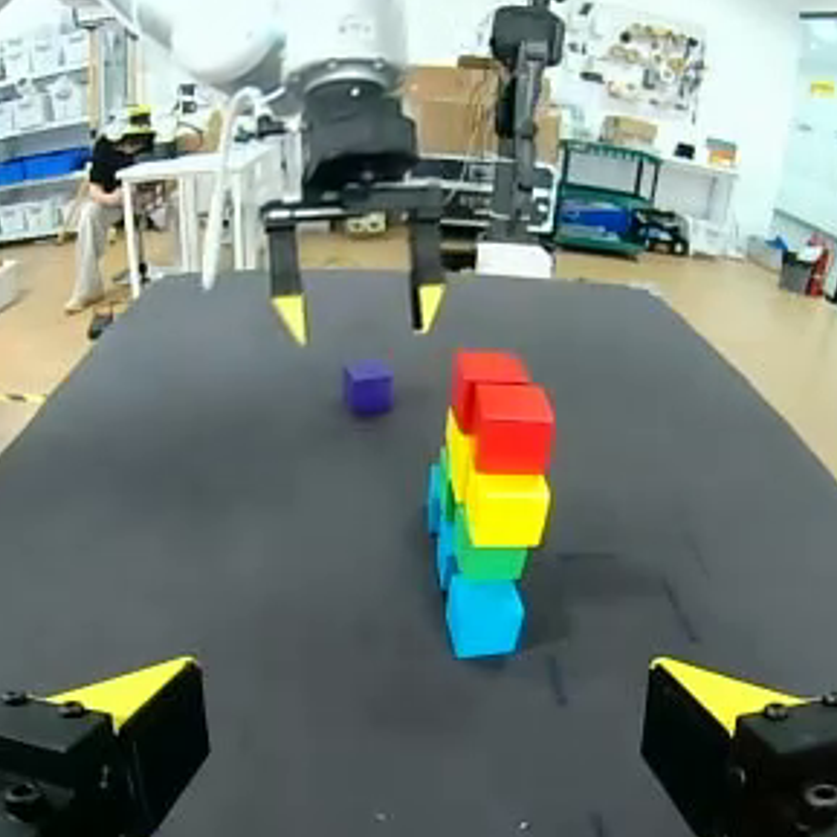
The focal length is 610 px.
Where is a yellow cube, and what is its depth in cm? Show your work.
Pixel: (508, 505)
Endpoints: (467, 509), (545, 509)
Apparent span = 545 − 467 = 78 px
Physical span ≈ 3.4 cm
Depth = focal length × physical span / apparent span = 610 × 3.4 / 78 = 26.6 cm
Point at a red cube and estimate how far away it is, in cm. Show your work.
Pixel: (516, 424)
Endpoints: (514, 386), (514, 473)
Apparent span = 473 − 386 = 87 px
Physical span ≈ 3.8 cm
Depth = focal length × physical span / apparent span = 610 × 3.8 / 87 = 26.6 cm
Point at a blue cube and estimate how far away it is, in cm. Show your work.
Pixel: (482, 606)
Endpoints: (447, 615), (522, 615)
Apparent span = 522 − 447 = 75 px
Physical span ≈ 3.5 cm
Depth = focal length × physical span / apparent span = 610 × 3.5 / 75 = 28.5 cm
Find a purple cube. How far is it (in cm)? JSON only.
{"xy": [366, 380], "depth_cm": 46.2}
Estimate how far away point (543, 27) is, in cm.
207.6
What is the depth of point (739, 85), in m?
3.80
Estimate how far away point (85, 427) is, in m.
0.43
